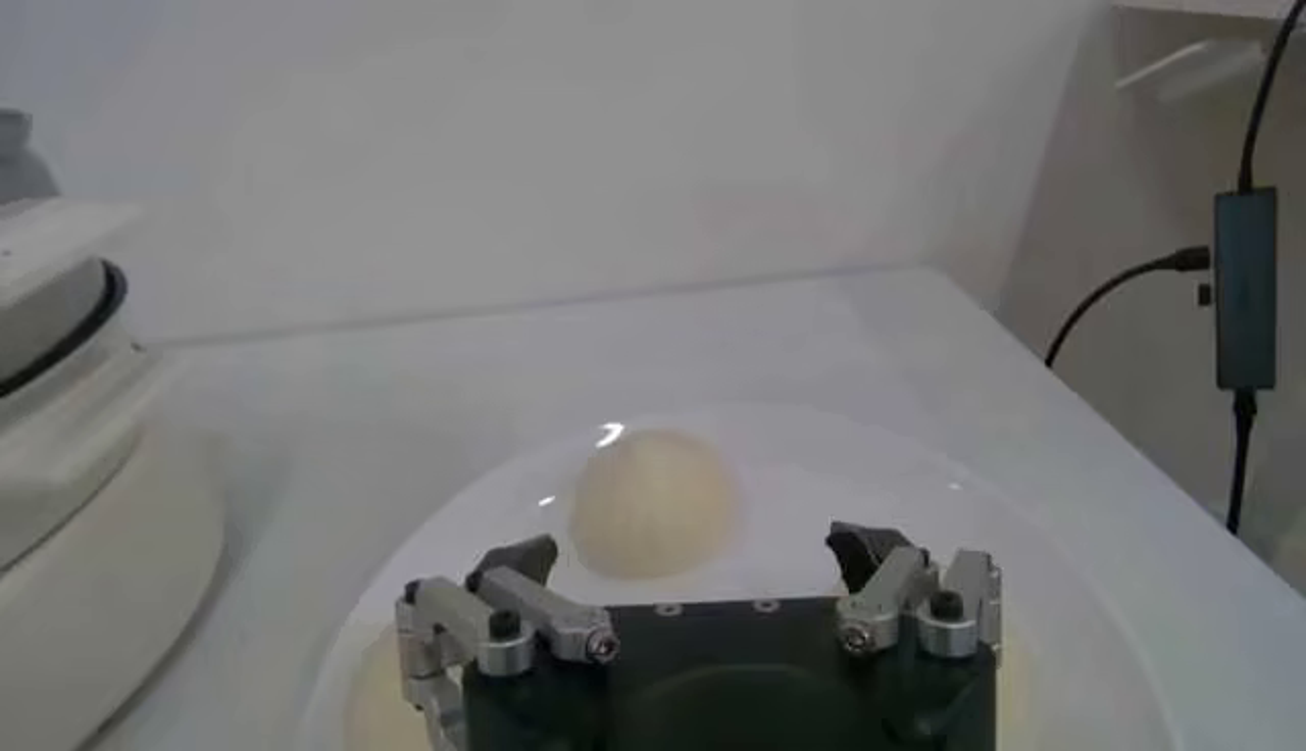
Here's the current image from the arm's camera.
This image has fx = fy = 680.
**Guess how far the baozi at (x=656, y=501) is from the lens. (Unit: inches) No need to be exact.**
13

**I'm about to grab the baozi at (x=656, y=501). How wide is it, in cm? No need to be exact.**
9

